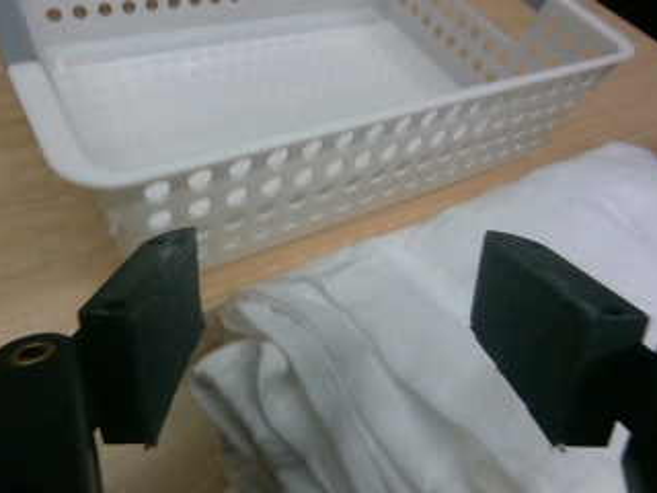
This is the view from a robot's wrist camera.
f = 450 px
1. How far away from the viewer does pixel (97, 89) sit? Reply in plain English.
The distance from the camera to pixel (97, 89) is 10.3 inches.
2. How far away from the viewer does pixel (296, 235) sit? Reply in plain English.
The distance from the camera to pixel (296, 235) is 8.8 inches.
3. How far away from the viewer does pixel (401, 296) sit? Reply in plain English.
The distance from the camera to pixel (401, 296) is 6.4 inches.
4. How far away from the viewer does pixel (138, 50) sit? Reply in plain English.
The distance from the camera to pixel (138, 50) is 11.3 inches.
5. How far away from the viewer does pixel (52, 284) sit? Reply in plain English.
The distance from the camera to pixel (52, 284) is 7.3 inches.
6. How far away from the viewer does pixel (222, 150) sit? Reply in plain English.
The distance from the camera to pixel (222, 150) is 5.7 inches.
